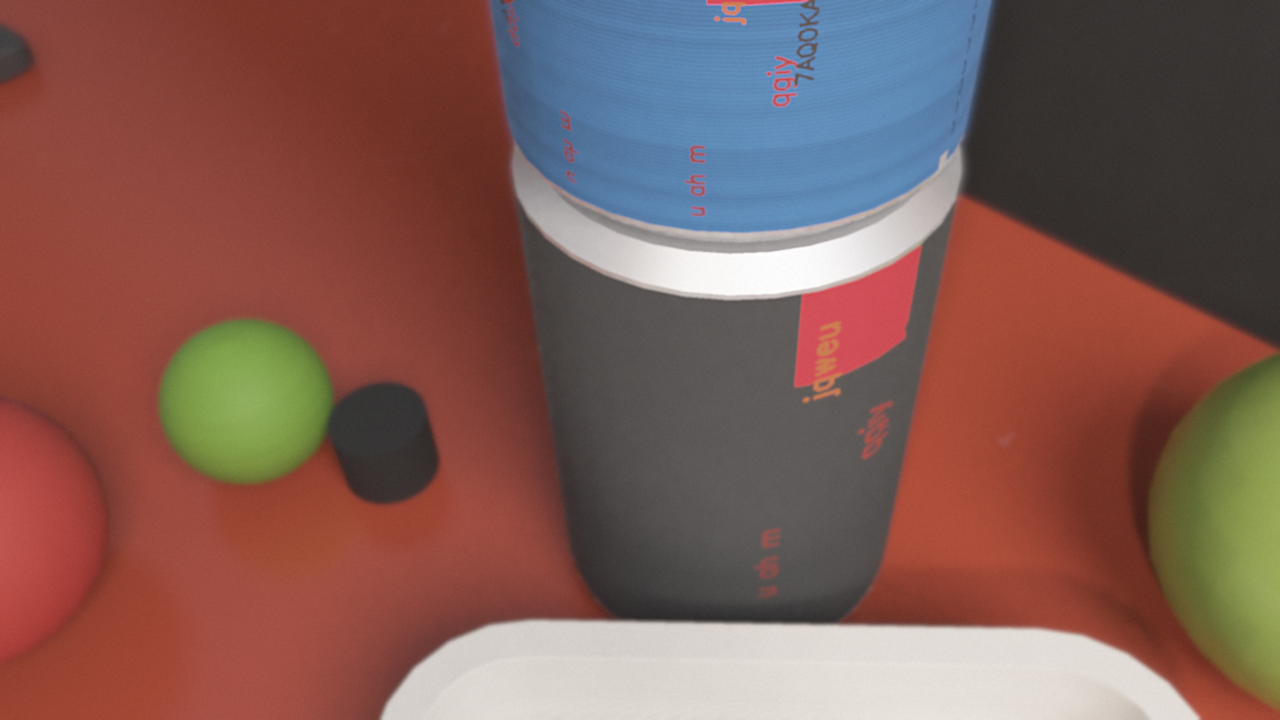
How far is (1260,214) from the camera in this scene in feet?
1.47

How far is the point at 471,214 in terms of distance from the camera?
346 mm

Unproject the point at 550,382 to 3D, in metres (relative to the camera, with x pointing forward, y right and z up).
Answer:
(0.200, -0.016, -0.004)

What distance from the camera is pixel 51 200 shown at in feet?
1.18

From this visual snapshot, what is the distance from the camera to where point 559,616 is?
242mm

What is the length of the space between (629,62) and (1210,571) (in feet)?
0.46

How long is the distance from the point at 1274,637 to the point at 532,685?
0.429ft

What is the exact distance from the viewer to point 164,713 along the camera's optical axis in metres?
0.23

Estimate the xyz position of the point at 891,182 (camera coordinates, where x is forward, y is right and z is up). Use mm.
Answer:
(153, 35, 25)

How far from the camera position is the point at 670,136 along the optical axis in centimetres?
14.2

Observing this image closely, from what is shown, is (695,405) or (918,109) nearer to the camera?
(918,109)

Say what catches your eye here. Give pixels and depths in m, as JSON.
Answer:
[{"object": "ball", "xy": [245, 401], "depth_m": 0.246}, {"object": "can", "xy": [731, 402], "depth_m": 0.172}]

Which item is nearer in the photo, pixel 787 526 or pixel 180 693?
pixel 787 526

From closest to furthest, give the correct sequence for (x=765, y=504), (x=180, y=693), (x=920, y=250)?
1. (x=920, y=250)
2. (x=765, y=504)
3. (x=180, y=693)

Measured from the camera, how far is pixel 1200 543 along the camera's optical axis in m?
0.20

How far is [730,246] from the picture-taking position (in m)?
0.16

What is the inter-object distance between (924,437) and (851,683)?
0.09 metres
